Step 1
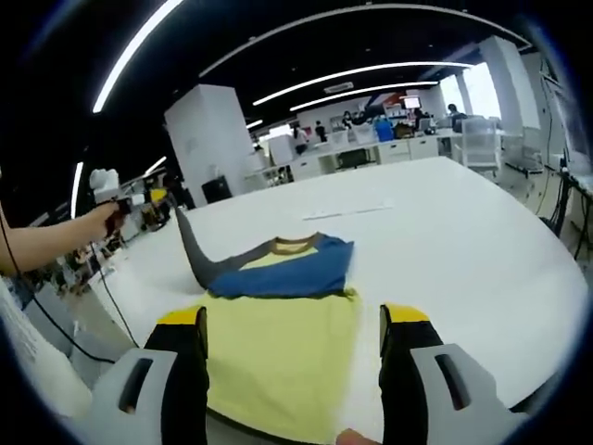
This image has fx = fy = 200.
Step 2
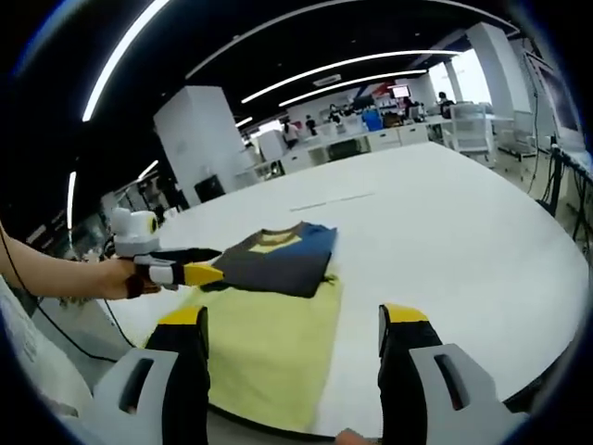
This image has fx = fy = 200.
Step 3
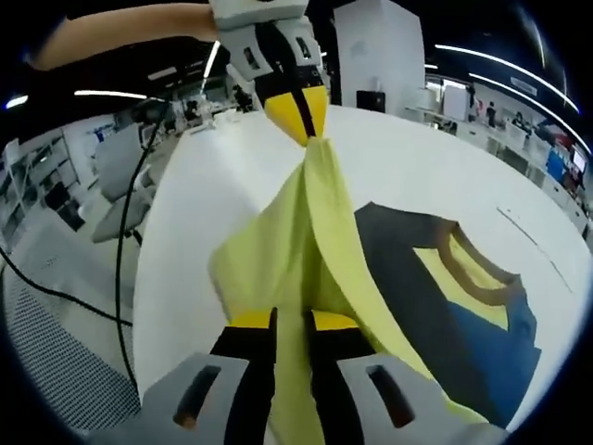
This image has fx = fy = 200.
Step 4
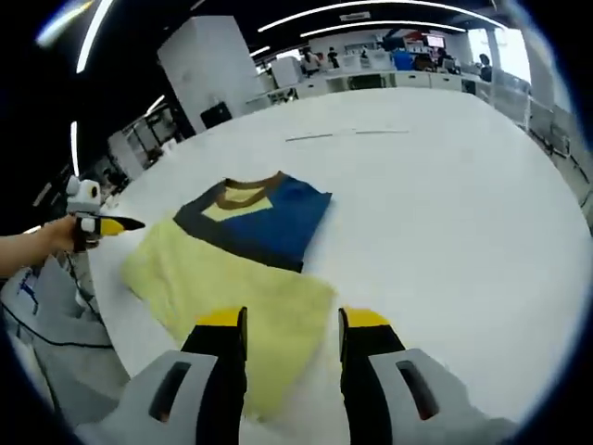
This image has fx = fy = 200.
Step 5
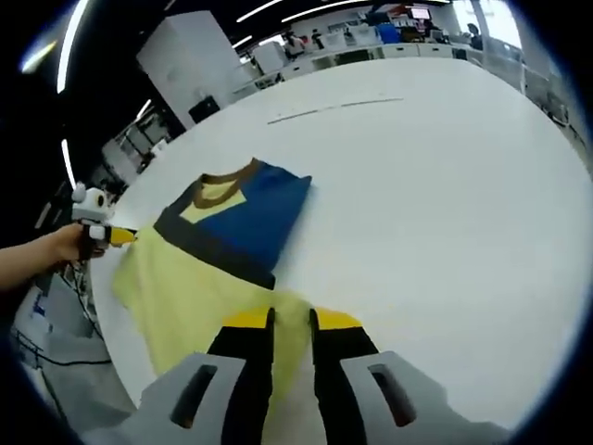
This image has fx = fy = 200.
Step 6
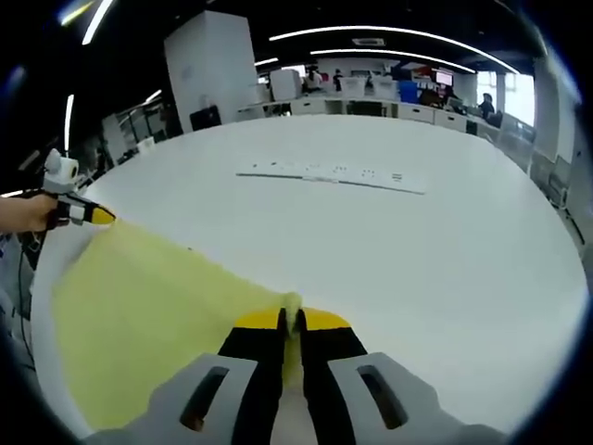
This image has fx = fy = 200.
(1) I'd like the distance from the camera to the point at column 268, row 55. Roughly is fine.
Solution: around 4122 millimeters
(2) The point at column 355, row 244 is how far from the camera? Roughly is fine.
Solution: around 166 millimeters
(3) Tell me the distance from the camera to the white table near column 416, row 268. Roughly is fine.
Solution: around 132 millimeters
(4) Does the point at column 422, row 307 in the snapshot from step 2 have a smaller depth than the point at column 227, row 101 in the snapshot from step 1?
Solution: yep
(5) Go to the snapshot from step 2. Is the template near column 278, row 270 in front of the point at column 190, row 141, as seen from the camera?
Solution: yep
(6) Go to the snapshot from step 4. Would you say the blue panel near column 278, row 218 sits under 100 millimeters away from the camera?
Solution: nope
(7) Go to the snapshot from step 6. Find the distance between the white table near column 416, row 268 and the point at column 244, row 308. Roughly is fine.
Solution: around 139 millimeters
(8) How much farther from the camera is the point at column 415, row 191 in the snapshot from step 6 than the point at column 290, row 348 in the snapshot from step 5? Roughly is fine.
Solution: 109 millimeters
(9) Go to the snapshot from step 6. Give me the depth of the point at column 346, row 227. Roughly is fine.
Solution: around 184 millimeters
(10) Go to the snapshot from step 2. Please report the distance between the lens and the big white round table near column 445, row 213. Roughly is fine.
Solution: around 327 millimeters
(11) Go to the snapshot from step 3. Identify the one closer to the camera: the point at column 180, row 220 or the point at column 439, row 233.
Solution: the point at column 439, row 233
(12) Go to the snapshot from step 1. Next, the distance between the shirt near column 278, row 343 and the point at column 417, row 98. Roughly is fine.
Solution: around 5735 millimeters
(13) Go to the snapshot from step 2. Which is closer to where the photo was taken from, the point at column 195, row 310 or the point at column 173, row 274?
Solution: the point at column 195, row 310
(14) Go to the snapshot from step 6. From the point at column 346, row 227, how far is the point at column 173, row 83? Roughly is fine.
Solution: around 3599 millimeters
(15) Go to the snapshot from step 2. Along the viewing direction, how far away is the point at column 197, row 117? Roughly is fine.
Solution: around 2517 millimeters
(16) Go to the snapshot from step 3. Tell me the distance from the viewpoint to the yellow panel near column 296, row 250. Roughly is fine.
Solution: around 133 millimeters
